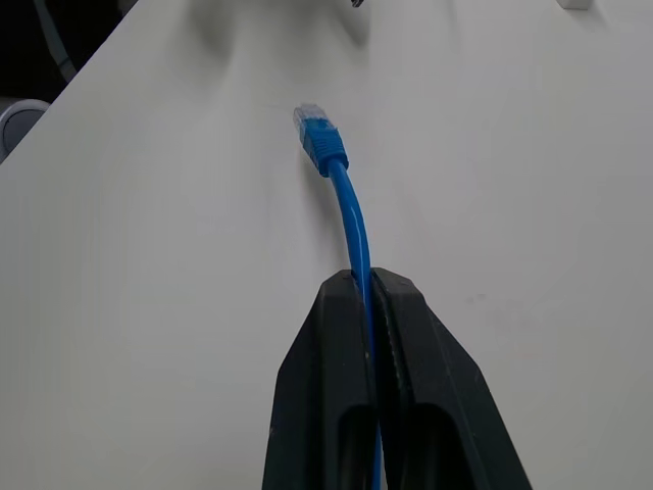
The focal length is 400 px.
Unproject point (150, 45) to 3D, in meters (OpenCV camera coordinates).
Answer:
(-0.090, -0.105, 0.209)

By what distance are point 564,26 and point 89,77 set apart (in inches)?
11.10

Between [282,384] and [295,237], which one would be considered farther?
[295,237]

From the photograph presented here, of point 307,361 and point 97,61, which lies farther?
point 97,61

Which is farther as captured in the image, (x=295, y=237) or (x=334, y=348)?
(x=295, y=237)

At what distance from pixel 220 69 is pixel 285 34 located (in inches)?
1.82

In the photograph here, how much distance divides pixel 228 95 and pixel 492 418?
7.15 inches

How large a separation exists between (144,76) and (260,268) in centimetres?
12.4

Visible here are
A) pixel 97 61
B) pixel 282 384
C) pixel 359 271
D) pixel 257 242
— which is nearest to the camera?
pixel 282 384

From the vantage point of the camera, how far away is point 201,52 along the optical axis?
8.26 inches

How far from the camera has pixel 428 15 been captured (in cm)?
24.2

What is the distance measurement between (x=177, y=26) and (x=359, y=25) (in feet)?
0.337

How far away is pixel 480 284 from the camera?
151 millimetres

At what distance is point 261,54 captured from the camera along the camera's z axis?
21.3 centimetres

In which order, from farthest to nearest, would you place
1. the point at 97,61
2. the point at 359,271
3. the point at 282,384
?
the point at 97,61 → the point at 359,271 → the point at 282,384

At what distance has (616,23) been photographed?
0.861 ft

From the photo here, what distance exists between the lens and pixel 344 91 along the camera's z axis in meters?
0.201

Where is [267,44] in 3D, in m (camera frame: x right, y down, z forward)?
(-0.029, -0.109, 0.217)

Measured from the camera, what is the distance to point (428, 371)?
6.3 cm

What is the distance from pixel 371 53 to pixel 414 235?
0.388 ft

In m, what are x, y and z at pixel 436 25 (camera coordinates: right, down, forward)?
(0.069, -0.132, 0.238)

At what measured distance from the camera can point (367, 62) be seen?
0.215 meters

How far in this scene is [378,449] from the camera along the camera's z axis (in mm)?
68
